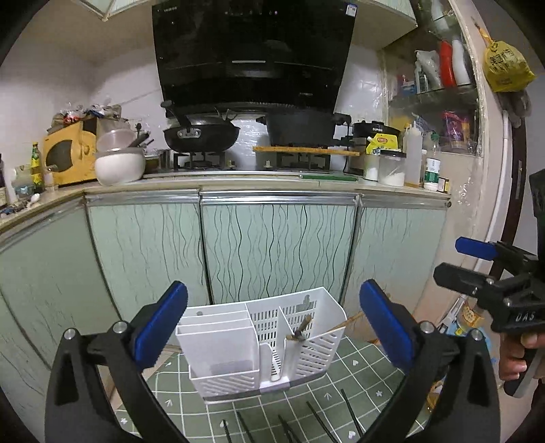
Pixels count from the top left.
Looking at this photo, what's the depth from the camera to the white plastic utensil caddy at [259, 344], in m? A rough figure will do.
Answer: about 0.24 metres
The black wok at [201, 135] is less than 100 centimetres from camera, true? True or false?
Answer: true
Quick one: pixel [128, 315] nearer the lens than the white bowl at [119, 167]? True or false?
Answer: false
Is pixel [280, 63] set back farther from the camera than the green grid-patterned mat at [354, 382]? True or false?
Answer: true
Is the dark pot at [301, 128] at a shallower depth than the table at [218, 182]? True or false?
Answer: false
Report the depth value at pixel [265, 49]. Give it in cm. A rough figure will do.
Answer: about 67 centimetres
